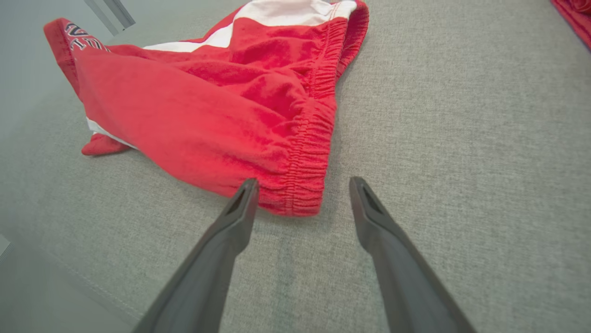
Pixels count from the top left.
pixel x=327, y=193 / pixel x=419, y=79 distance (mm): 115
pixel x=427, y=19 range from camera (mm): 215
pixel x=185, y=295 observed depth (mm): 58
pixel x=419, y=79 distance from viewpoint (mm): 173
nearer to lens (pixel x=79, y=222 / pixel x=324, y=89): pixel x=324, y=89
